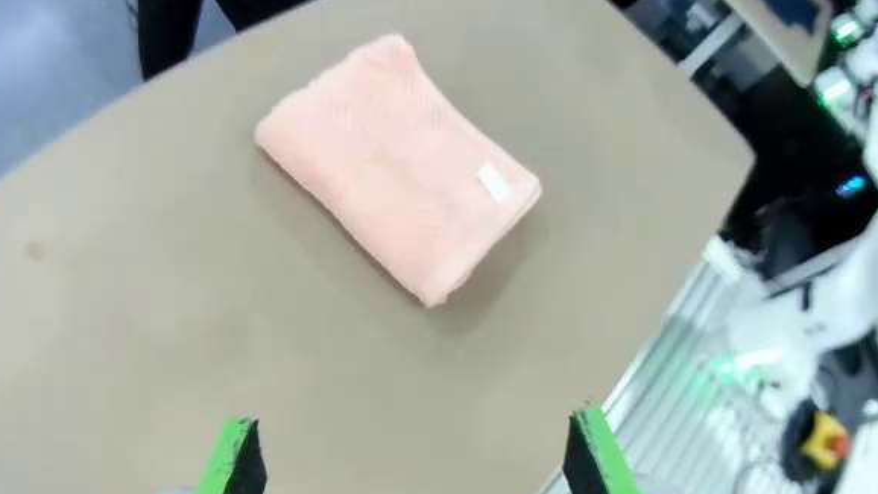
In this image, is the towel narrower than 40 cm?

yes

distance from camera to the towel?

About 52.0 cm.

